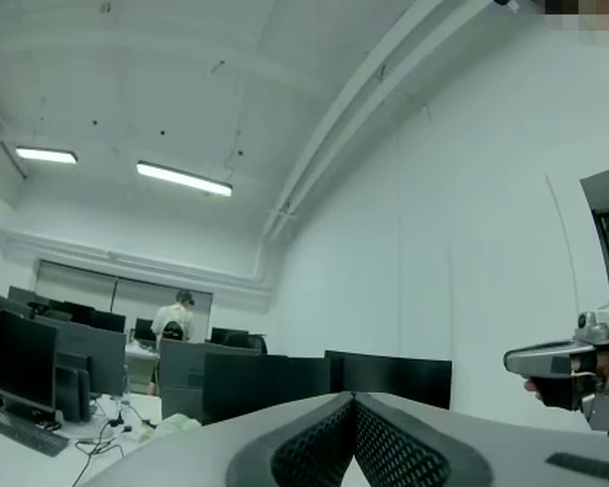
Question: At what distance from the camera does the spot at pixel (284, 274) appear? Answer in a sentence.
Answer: The estimated depth of the spot at pixel (284, 274) from the camera is 372.4cm.

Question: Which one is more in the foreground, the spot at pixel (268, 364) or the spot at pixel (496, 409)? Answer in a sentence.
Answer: Between the spot at pixel (268, 364) and the spot at pixel (496, 409), the one that comes first in depth is the spot at pixel (496, 409).

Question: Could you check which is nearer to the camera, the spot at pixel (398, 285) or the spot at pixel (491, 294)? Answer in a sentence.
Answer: Of the spot at pixel (491, 294) and the spot at pixel (398, 285), the one nearer the lens is the spot at pixel (491, 294).

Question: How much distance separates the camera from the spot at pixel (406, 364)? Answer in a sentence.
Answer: The range from the camera to the spot at pixel (406, 364) is 73.3cm.

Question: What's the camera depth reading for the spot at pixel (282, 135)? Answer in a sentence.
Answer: The image puts the spot at pixel (282, 135) at a depth of 263.7cm.

